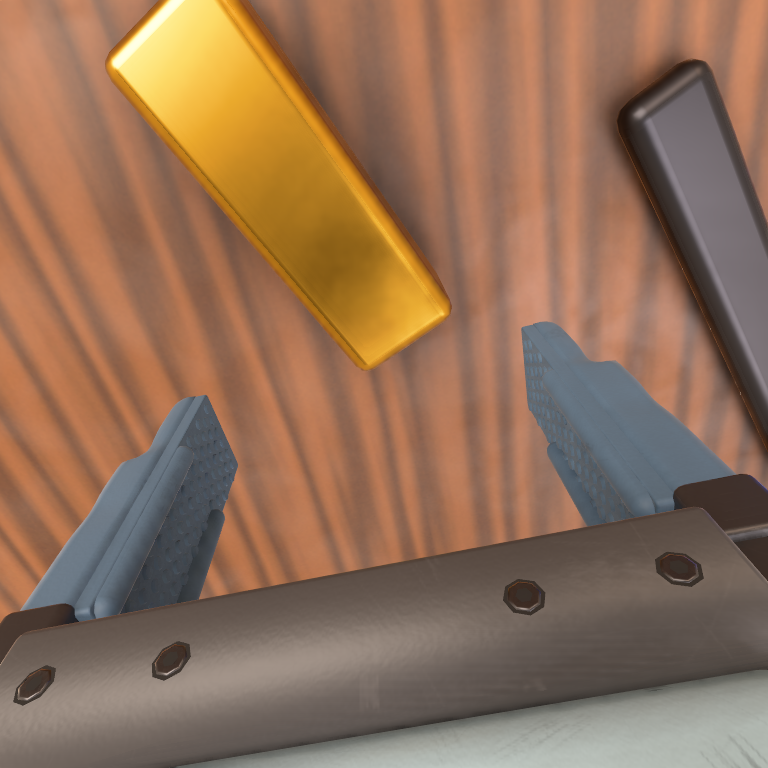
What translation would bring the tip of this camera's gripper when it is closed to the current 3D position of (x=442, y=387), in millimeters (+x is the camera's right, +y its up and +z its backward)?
(34, 3, -101)

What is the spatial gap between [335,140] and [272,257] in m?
0.043

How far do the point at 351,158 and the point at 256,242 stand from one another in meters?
0.042

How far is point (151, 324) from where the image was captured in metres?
0.231

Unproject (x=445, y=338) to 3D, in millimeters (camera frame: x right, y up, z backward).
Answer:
(30, 22, -242)

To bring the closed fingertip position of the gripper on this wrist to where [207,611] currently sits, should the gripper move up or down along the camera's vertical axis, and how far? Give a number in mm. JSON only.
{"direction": "down", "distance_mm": 25}

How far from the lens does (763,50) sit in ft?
0.625

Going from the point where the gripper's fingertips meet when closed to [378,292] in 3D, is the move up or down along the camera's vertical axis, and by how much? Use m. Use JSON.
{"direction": "up", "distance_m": 0.038}

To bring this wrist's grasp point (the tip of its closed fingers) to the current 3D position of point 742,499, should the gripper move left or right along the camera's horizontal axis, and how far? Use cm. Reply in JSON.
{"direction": "right", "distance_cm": 5.7}

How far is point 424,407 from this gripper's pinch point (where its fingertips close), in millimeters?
110

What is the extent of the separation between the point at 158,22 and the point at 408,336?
12.0 centimetres

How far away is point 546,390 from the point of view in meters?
0.119

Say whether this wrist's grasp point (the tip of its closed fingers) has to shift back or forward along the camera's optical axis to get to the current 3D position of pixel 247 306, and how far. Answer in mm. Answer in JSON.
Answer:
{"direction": "forward", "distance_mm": 75}

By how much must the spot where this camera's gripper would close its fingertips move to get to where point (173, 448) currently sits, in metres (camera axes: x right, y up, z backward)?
(-0.049, -0.011, 0.028)

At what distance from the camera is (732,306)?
0.727 ft

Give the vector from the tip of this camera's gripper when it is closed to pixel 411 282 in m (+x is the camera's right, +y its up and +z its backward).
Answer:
(0.014, 0.041, -0.023)

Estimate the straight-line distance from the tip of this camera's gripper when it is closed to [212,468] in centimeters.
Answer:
5.1

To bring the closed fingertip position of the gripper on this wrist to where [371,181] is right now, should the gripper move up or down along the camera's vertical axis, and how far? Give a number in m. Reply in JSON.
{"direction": "up", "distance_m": 0.081}

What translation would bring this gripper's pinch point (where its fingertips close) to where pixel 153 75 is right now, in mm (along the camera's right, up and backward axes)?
(-63, 94, 10)

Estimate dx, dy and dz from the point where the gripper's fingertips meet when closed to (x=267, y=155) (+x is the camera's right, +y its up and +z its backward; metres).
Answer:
(-0.032, 0.076, -0.001)
